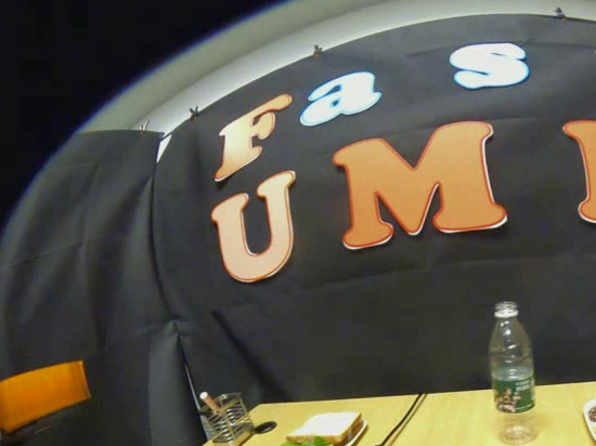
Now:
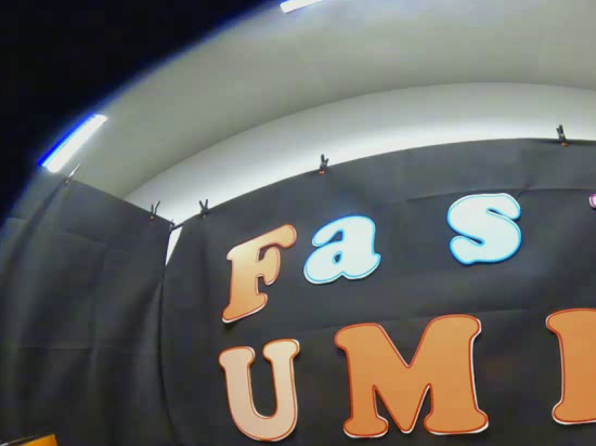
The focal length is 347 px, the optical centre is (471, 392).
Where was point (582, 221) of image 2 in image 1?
[590, 64]
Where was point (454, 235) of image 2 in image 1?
[458, 71]
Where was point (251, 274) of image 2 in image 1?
[245, 137]
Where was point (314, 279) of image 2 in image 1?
[311, 123]
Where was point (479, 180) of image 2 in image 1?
[479, 36]
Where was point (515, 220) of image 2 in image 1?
[521, 59]
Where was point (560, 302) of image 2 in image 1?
[577, 115]
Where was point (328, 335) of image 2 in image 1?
[326, 157]
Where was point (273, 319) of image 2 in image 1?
[268, 163]
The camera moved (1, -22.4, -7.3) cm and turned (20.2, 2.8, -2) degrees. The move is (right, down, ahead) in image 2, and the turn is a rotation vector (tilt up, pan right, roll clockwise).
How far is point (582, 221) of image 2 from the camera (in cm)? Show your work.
Same point in image 1: (590, 64)
Lens distortion: too large to triangulate
Depth by eye ≈ 77.1 cm
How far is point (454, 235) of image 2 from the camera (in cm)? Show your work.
Same point in image 1: (458, 71)
Lens distortion: too large to triangulate
Depth by eye ≈ 79.6 cm
